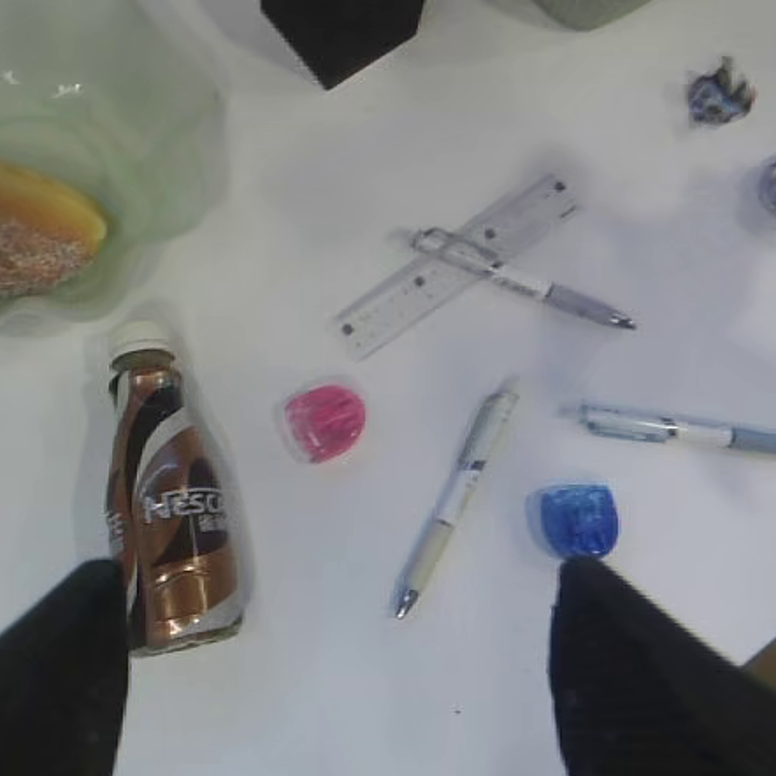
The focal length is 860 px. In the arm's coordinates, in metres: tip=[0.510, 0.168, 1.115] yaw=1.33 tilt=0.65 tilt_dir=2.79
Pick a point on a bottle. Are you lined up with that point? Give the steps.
Bottle: at (169, 527)
Where the gripper would land if lowered straight down: (271, 634)
Gap right in the image ≈ -0.050 m
Gap up in the image ≈ 0.046 m
Image right, in the arm's axes = (cos(yaw), sin(yaw)) = (cos(1.33), sin(1.33)) = (0.238, 0.971)
Image up, in the arm's axes = (-sin(yaw), cos(yaw)) = (-0.971, 0.238)
Move = gap right × image right + gap up × image up = -0.050 × (0.238, 0.971) + 0.046 × (-0.971, 0.238) = (-0.057, -0.038) m
Target = tip + move = (0.510, 0.168) + (-0.057, -0.038) = (0.453, 0.130) m
Length of the move = √((-0.057)² + (-0.038)²) = 0.069 m
Lined up (within 0.02 m)? 0.069 ≥ 0.02, so no
